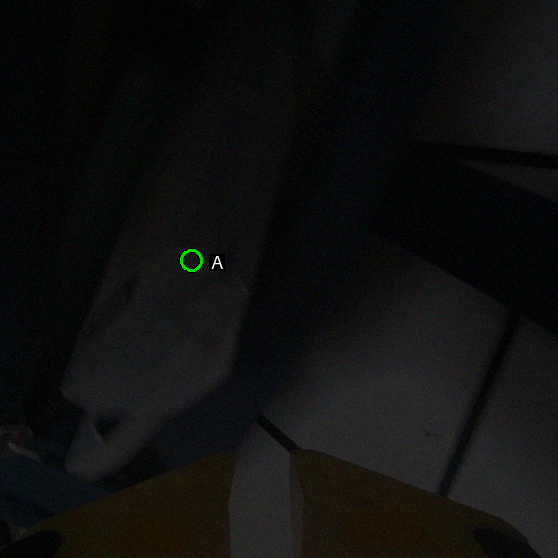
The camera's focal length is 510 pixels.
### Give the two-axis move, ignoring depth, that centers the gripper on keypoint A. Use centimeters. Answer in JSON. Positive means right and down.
{"right_cm": -1.5, "down_cm": -3.1}

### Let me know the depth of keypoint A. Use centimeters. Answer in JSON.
{"estimate_cm": 10.4}

